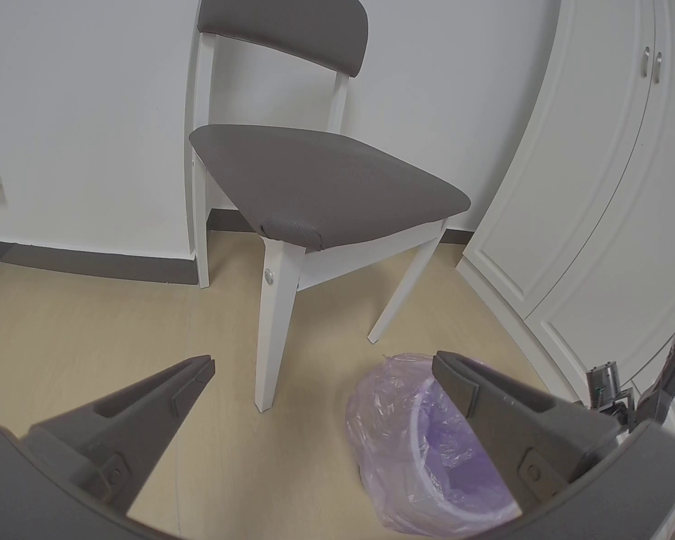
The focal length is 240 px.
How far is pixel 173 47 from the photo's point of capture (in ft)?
0.794

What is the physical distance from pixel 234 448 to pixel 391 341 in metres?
0.466

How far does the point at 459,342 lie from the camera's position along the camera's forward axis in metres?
0.715

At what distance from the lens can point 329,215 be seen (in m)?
0.168

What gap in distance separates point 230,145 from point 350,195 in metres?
0.178

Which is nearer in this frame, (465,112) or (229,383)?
(229,383)

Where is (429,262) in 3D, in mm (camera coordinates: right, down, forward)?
(422, -28, 1054)

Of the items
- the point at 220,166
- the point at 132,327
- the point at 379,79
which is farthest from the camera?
the point at 379,79

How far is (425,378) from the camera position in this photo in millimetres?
314

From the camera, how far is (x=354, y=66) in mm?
437

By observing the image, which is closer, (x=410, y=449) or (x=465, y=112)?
(x=410, y=449)

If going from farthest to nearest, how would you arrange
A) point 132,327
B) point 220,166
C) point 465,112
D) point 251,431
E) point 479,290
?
point 479,290
point 465,112
point 132,327
point 251,431
point 220,166

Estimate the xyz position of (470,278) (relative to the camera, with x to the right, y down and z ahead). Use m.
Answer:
(0.593, 0.046, 0.988)

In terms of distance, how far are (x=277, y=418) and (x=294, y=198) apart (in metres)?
0.437

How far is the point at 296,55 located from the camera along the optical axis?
364 mm

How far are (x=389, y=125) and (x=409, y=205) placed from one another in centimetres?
67.7

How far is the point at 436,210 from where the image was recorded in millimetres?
276

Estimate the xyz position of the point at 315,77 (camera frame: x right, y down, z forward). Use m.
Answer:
(-0.057, -0.573, 0.566)

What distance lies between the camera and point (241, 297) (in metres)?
0.620

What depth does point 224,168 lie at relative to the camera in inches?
8.08

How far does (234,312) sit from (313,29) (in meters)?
0.679

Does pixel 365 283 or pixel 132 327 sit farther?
pixel 365 283

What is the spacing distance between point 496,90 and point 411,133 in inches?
18.74
